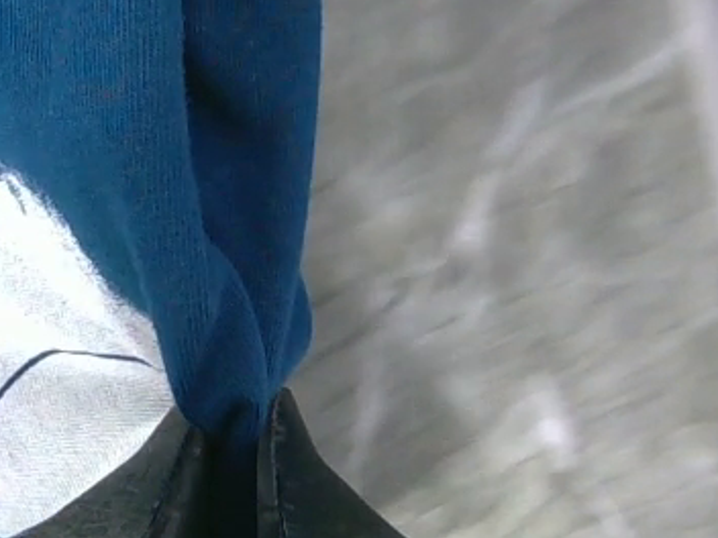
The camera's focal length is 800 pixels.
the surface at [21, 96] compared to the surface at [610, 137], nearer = surface at [21, 96]
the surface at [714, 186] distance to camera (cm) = 21
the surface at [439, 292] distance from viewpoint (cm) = 20
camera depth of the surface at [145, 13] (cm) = 12
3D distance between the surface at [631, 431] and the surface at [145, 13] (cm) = 17
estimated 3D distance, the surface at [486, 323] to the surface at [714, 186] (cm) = 6
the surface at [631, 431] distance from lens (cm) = 23
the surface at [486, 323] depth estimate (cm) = 20
